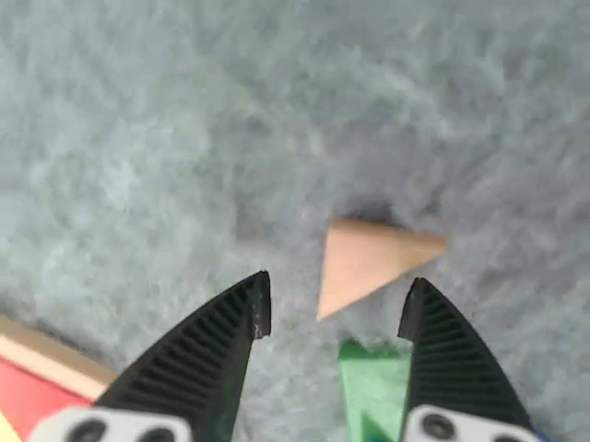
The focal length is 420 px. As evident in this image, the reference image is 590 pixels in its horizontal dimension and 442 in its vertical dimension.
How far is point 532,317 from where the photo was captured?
0.13m

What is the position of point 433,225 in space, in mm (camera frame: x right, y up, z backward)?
(44, -3, -127)

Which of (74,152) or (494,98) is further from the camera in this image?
(74,152)

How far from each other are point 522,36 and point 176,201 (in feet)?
0.36

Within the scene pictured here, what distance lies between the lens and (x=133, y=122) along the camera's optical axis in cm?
13.4

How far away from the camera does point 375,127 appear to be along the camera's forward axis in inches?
4.76

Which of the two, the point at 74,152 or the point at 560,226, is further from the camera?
the point at 74,152

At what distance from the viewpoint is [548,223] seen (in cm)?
12.0

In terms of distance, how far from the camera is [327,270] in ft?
0.43

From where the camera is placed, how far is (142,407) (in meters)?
0.08

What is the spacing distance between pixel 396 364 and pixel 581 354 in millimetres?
57

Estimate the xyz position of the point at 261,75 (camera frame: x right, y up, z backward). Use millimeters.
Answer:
(-8, 41, -122)

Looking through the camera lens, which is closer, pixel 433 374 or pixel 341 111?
pixel 433 374

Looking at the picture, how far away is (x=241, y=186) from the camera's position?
13.4 cm

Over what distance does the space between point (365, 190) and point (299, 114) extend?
3.0 centimetres

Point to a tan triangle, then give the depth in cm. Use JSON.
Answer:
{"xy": [373, 261], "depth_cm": 12.7}

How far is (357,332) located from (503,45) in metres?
0.10

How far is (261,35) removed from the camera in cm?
11.8

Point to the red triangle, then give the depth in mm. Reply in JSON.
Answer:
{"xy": [23, 397], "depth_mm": 171}
